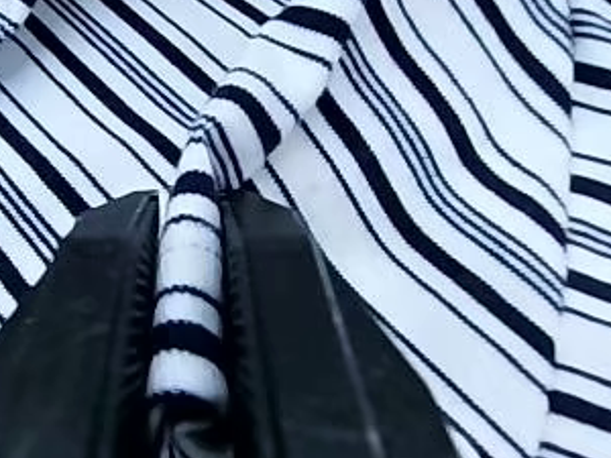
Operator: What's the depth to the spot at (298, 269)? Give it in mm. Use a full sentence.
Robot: The spot at (298, 269) has a depth from the camera of 71 mm.
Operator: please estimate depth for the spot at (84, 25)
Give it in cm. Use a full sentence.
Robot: The spot at (84, 25) lies at roughly 13 cm from the camera.
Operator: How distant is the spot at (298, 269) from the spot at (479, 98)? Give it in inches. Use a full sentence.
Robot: The distance separating the spot at (479, 98) and the spot at (298, 269) is roughly 3 in.
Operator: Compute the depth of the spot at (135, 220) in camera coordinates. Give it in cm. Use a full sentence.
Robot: In this image, the depth of the spot at (135, 220) is roughly 8 cm.
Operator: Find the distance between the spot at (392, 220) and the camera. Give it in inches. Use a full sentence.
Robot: The spot at (392, 220) lies at roughly 4 in from the camera.
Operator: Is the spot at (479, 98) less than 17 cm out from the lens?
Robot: Yes
